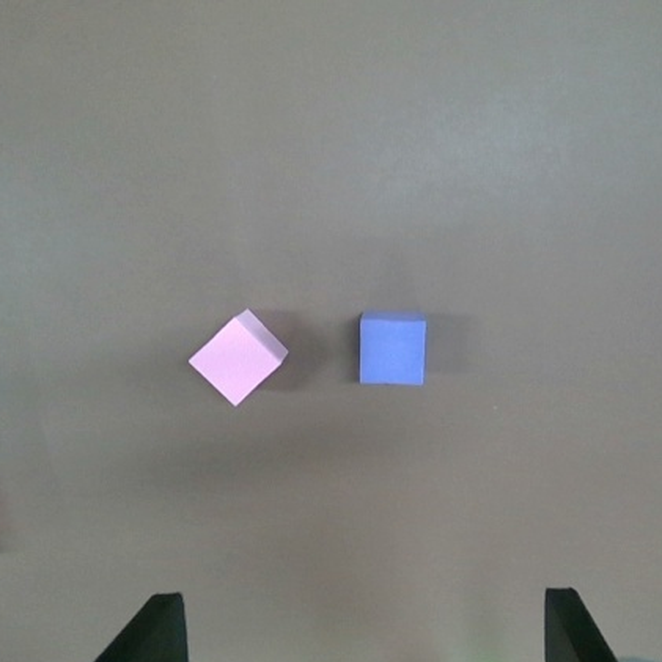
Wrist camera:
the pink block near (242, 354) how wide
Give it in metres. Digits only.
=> 0.071
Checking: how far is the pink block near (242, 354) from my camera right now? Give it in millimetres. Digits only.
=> 554
